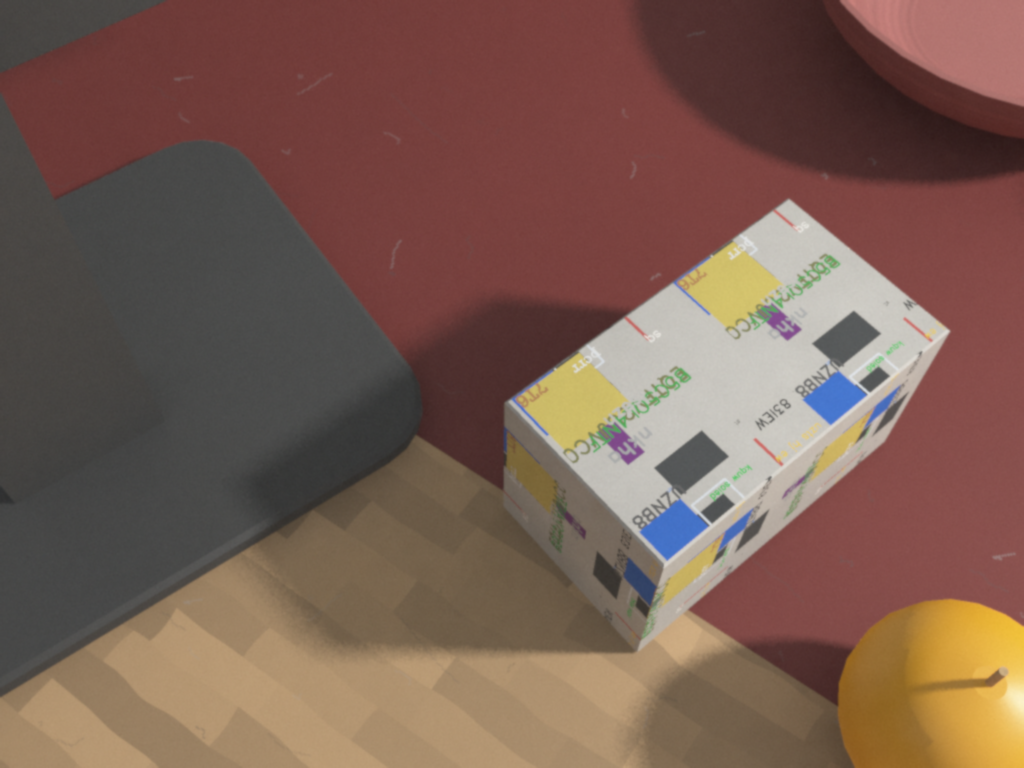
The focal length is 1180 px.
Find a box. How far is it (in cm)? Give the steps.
Position in the image: (711, 417)
Edges: (544, 550), (873, 269)
Apparent span = √((873 − 544)² + (550 − 269)²) = 433 px
True span ≈ 13.8 cm
Depth = focal length × true span ÷ apparent span = 1180 × 13.8 ÷ 433 = 37.6 cm
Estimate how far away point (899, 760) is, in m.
0.320
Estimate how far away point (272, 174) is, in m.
0.483
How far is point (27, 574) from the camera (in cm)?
38.2
